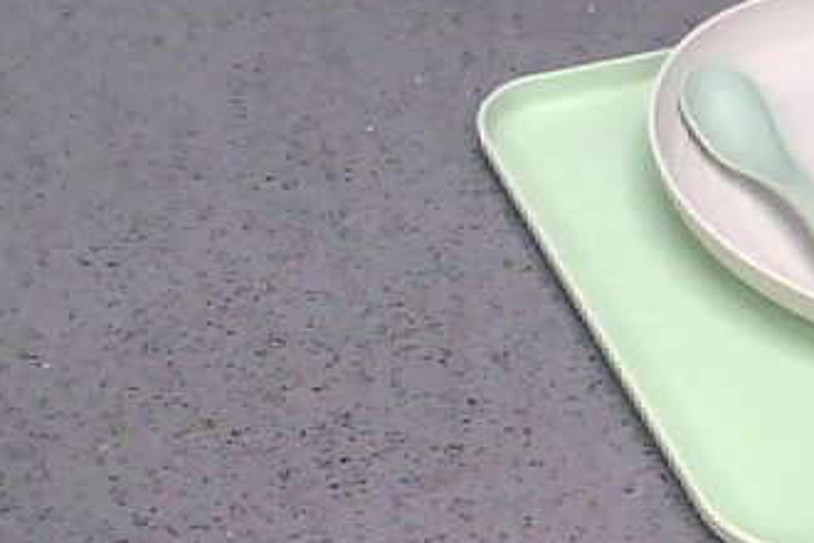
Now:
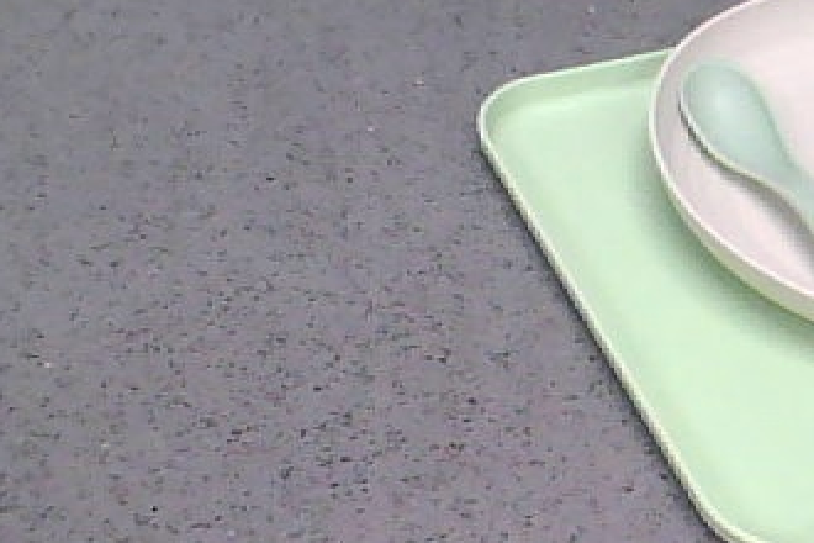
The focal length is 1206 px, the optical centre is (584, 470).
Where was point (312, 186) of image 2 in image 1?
[311, 186]
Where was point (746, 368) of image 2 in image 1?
[746, 369]
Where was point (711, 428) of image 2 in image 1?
[711, 428]
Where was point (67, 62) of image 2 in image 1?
[66, 62]
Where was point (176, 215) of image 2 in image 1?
[175, 216]
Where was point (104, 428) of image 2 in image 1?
[103, 429]
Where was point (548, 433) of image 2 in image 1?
[548, 433]
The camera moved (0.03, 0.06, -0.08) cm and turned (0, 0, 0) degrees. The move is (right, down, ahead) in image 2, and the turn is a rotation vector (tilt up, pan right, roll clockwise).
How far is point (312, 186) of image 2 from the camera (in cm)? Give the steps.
Same point in image 1: (311, 186)
Lens distortion: small
Corrected for the turn = (311, 186) rotated by (0, 0, 0) degrees = (311, 186)
Shift in x = 311 - 312 = -1 px, too small to triangulate
Depth by eye ≈ 48.6 cm
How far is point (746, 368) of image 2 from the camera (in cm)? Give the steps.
Same point in image 1: (746, 369)
Lens distortion: small
Corrected for the turn = (746, 369) rotated by (0, 0, 0) degrees = (746, 369)
Shift in y = 369 - 368 = 1 px, too small to triangulate
Depth by eye ≈ 42.8 cm
